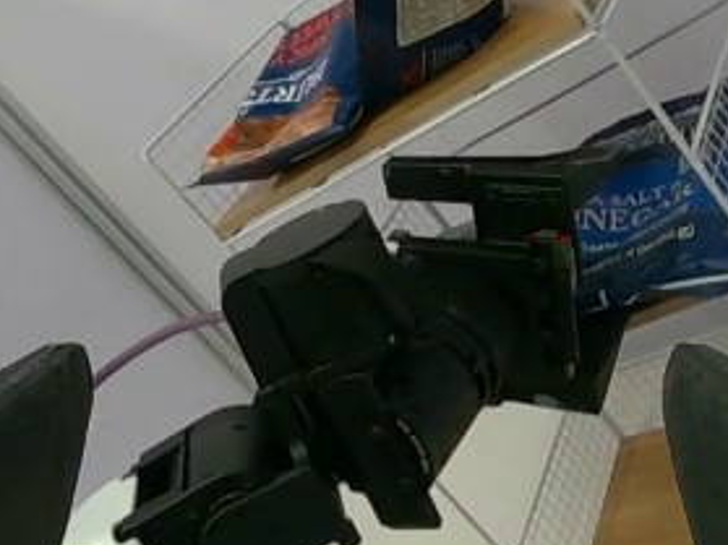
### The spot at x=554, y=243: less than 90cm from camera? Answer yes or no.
Yes.

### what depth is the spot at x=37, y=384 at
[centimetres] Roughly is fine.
13cm.

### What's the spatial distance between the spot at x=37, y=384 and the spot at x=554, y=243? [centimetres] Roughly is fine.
35cm.

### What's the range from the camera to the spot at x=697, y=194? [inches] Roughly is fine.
21in.

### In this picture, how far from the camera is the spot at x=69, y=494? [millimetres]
145mm.

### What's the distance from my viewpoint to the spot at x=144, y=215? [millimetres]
1161mm.

